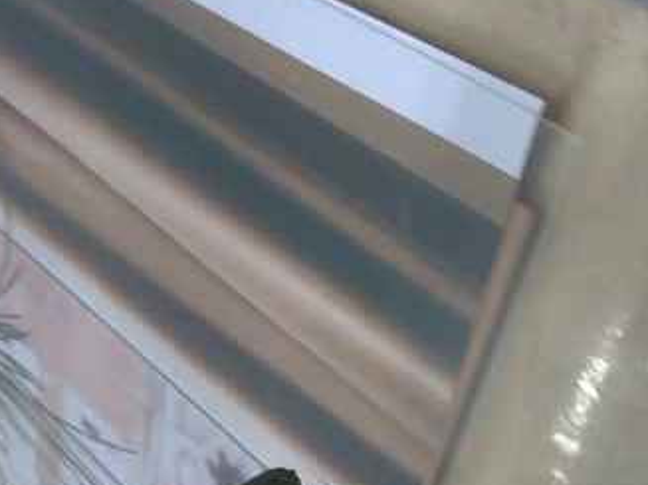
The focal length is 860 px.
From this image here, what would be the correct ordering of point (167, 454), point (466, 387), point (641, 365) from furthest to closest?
1. point (167, 454)
2. point (466, 387)
3. point (641, 365)

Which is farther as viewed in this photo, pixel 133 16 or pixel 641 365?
pixel 133 16

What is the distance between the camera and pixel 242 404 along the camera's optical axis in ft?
0.843

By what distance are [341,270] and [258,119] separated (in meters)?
0.045

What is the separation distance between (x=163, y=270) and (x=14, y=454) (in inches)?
5.97

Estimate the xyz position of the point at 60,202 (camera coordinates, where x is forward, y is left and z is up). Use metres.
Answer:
(0.316, 0.085, 0.012)

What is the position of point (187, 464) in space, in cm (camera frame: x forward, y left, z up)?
(28.5, 4.3, -7.1)

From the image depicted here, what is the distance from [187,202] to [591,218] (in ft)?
0.433

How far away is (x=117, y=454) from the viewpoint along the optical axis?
31.7 cm

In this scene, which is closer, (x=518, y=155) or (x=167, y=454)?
(x=518, y=155)

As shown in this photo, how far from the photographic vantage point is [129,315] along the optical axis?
29.5 centimetres

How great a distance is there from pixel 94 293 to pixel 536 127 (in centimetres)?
18.6

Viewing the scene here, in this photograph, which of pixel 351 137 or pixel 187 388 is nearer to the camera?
pixel 351 137

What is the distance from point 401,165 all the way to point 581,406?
6.7 cm

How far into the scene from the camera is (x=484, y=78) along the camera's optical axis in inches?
6.97

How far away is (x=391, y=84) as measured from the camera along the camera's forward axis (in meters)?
0.197

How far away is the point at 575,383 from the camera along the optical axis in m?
0.174

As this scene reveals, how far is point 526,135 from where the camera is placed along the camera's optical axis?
172 mm

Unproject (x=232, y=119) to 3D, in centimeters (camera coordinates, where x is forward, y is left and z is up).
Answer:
(24.1, 2.2, 3.2)

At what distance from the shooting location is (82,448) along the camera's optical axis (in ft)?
1.103

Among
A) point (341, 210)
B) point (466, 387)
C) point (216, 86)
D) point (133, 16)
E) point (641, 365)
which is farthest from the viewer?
point (133, 16)

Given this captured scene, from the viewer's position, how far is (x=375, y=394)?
0.215 meters
